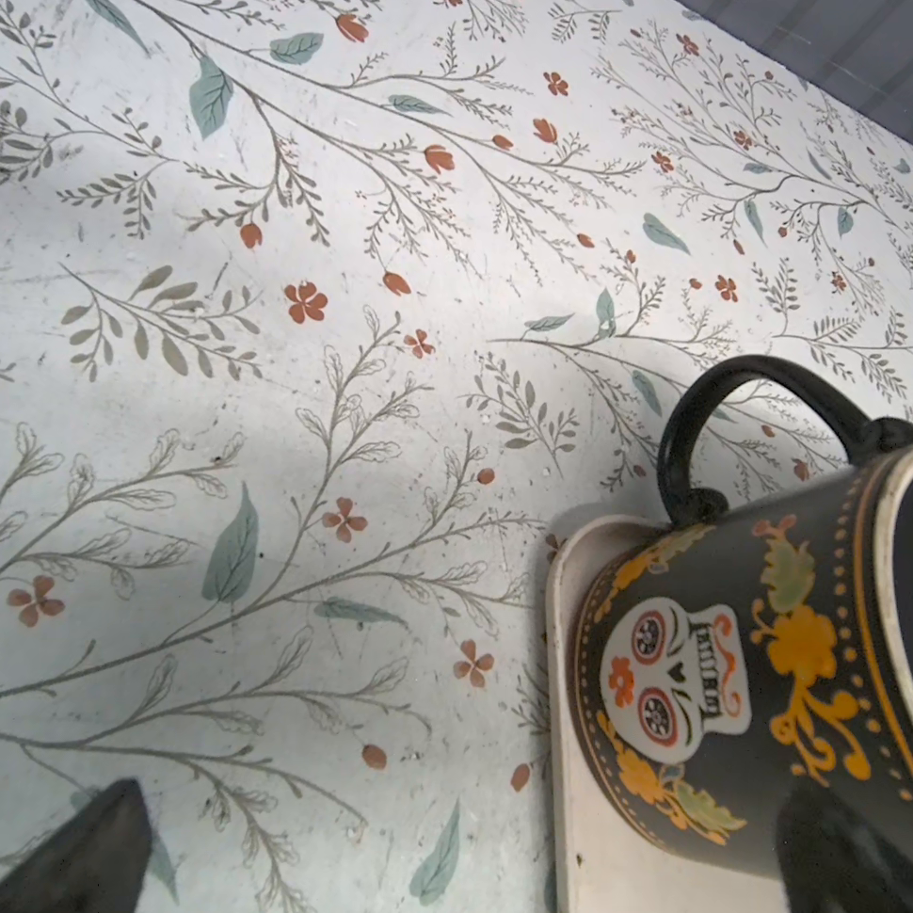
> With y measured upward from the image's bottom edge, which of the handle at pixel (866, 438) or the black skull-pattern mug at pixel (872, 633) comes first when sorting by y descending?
the handle
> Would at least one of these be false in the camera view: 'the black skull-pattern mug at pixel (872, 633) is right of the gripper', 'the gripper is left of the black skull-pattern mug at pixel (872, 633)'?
no
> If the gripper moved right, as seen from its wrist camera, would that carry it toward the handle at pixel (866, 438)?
yes
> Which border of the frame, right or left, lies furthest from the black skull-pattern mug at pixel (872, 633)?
left
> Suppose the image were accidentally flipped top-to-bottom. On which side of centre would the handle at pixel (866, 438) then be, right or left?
right
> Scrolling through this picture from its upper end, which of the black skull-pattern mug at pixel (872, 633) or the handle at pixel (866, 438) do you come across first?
the handle
